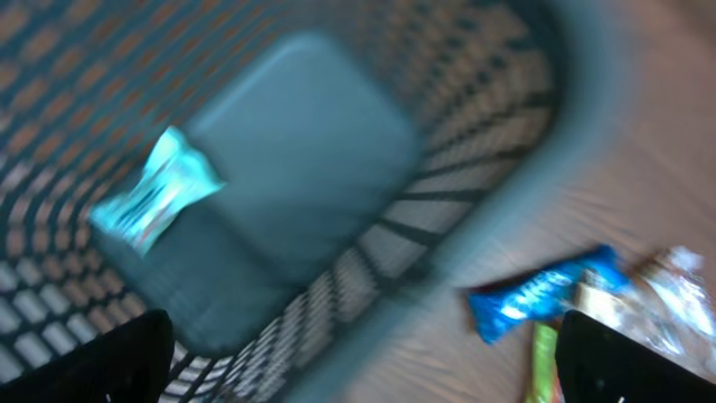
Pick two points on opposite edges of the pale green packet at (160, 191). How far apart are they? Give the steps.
True span: about 12.5 cm
Opposite edges: (116, 236), (200, 152)
Span in the image = sqrt((200 - 116)^2 + (236 - 152)^2) = 119 px
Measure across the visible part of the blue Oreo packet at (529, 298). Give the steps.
True span: about 18.0 cm
Opposite edges: (475, 320), (615, 264)
Span in the image = sqrt((615 - 475)^2 + (320 - 264)^2) = 151 px
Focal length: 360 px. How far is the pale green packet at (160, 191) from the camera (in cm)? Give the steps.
Depth = focal length * true span / span in the image = 360 * 12.5 / 119 = 37.8 cm
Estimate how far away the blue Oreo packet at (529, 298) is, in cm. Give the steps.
Depth = focal length * true span / span in the image = 360 * 18.0 / 151 = 42.9 cm
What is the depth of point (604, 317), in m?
0.42
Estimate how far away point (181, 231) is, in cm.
41.3
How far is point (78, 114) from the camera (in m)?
0.30
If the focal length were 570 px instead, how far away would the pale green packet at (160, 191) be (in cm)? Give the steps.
Depth = focal length * true span / span in the image = 570 * 12.5 / 119 = 59.9 cm
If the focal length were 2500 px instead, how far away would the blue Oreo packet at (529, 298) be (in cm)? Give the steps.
Depth = focal length * true span / span in the image = 2500 * 18.0 / 151 = 298.0 cm
